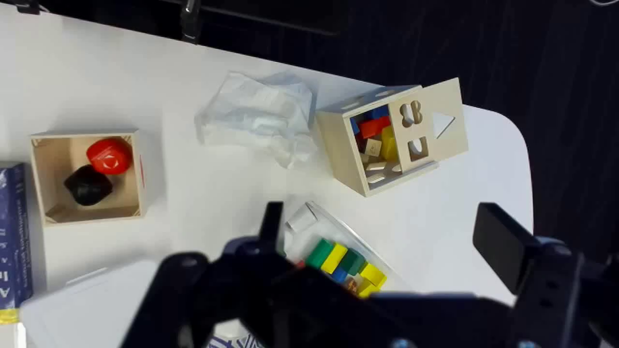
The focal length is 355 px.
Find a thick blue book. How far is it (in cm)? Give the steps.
Location: (12, 237)
Endpoints: (16, 163), (16, 308)
Span in the image = 308 − 163 = 145 px
Real span ≈ 21.7 cm
Distance from the camera = focal length × real span ÷ span in the image = 355 × 21.7 ÷ 145 = 53.1 cm
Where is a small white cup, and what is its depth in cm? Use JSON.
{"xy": [302, 218], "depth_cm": 64.8}
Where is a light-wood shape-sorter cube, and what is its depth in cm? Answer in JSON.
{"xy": [340, 150], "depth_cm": 59.5}
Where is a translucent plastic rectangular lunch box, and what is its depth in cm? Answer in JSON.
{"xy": [333, 232], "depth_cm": 72.0}
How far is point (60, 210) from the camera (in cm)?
54.9
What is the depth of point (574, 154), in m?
1.880
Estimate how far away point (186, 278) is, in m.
0.100
